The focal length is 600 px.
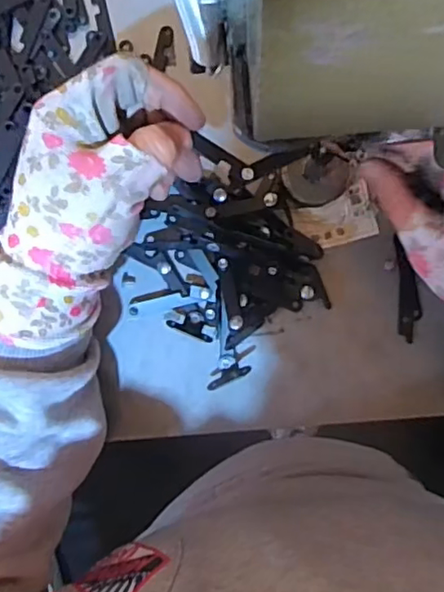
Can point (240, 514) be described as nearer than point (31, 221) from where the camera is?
No

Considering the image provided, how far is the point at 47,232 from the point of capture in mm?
272

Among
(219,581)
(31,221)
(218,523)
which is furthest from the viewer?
(218,523)

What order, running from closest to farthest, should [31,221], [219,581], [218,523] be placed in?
[31,221] < [219,581] < [218,523]

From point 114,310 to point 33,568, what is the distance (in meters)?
0.151

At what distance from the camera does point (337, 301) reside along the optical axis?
36.2 centimetres

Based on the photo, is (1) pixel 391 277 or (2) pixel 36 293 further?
(1) pixel 391 277

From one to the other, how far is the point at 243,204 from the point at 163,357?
10.5 cm

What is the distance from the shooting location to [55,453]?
0.328 metres

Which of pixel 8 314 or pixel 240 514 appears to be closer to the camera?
pixel 8 314

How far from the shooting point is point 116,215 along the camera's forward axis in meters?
0.268

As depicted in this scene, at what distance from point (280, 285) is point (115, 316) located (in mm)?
103

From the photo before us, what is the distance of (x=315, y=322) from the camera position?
36.4 centimetres

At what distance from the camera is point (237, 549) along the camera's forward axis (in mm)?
320

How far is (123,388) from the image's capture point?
0.370 meters

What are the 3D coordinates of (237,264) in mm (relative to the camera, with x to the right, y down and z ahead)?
(9, -19, 353)

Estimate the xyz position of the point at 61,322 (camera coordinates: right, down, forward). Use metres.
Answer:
(-0.079, 0.013, 0.297)

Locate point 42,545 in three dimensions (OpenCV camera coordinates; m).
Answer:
(-0.100, 0.140, 0.340)

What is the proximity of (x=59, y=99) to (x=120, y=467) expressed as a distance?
1.984ft

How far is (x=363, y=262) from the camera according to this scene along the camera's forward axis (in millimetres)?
360

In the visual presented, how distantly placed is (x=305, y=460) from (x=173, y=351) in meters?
0.182

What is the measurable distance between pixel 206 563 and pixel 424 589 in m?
0.111

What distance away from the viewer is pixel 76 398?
33.4 centimetres
